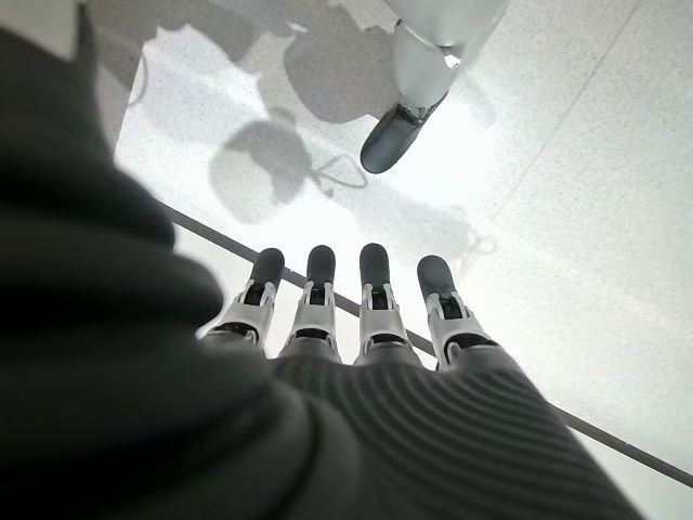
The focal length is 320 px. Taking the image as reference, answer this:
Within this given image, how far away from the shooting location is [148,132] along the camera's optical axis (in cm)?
59.3

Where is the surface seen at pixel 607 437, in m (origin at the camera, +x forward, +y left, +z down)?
(0.554, -0.507, 0.306)

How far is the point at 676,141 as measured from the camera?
1.621 ft

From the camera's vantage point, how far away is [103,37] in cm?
55.6

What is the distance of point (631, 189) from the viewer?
51.9cm

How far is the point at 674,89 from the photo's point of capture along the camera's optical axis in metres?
0.48

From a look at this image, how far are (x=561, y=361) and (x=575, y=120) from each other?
1.404ft

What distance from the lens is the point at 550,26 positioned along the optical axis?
48.2 cm

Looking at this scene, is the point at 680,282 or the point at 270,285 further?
the point at 680,282

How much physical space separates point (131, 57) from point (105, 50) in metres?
0.05

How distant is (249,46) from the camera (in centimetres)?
53.2

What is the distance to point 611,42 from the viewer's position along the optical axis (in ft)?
1.56

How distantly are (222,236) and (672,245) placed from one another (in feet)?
2.52

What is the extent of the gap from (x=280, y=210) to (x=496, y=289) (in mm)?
424

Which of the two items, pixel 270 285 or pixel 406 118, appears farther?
pixel 406 118

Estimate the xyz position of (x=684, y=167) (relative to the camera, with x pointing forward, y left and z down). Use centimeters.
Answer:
(49.8, -58.7, -15.3)

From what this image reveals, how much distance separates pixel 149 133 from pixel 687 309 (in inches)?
39.91

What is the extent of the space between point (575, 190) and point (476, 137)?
0.19 meters

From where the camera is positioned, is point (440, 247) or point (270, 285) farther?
point (440, 247)

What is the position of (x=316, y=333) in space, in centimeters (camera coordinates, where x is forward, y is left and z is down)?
(11.6, 0.1, 2.5)

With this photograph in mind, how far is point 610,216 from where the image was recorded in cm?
53.3
